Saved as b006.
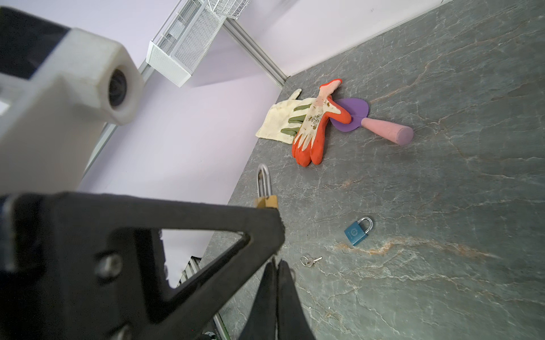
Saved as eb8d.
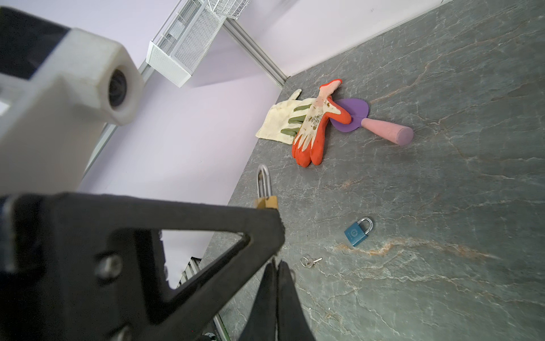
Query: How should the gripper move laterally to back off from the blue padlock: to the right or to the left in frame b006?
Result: left
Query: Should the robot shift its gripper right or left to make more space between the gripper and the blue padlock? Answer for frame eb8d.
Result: left
